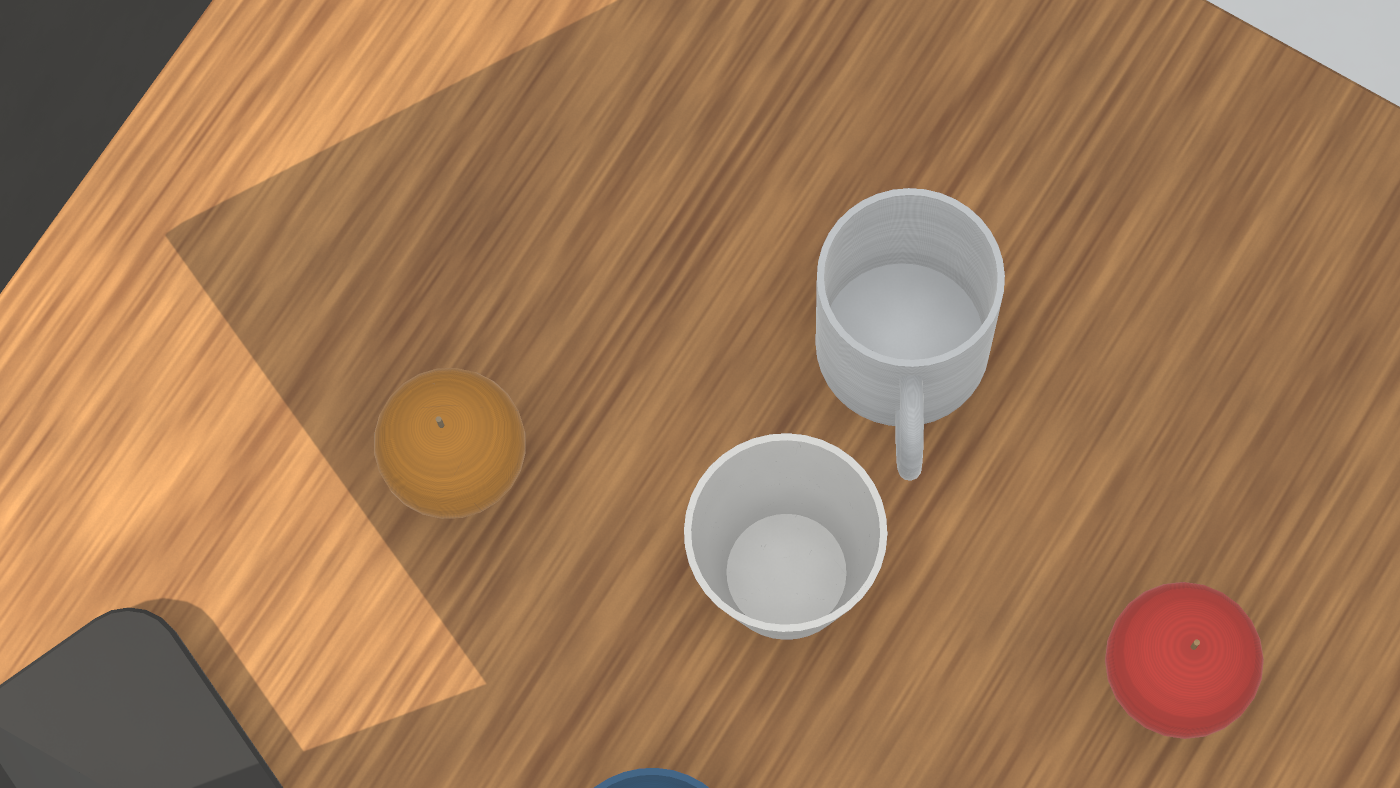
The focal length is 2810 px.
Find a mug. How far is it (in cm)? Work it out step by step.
Position in the image: (908, 307)
Opposite edges: (816, 311), (989, 351)
Span in the image = √((989 − 816)² + (351 − 311)²) = 178 px
Actual span ≈ 7.8 cm
Depth = focal length × actual span / span in the image = 2810 × 7.8 / 178 = 123.1 cm
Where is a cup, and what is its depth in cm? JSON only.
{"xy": [785, 534], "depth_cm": 125.1}
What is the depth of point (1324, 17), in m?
2.316
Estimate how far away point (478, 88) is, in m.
1.318
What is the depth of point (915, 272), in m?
1.282
